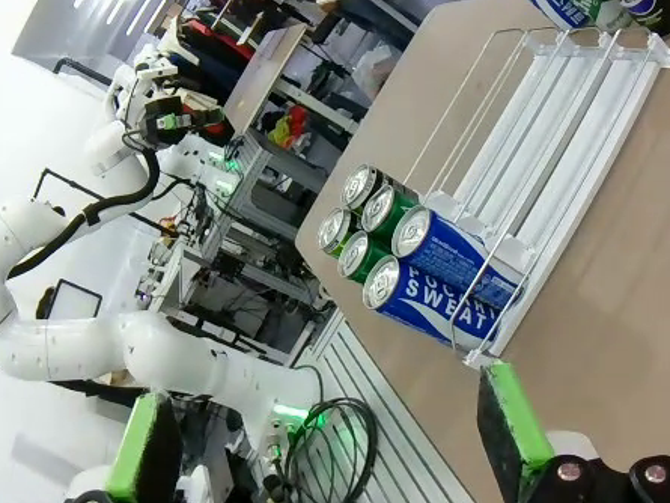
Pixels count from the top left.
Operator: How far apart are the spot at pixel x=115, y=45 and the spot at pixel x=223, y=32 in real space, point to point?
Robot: 2.58m
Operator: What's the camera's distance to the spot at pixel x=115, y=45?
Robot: 5.54m
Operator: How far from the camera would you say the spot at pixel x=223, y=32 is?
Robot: 3.71m
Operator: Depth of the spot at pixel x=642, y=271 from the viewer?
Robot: 0.41m
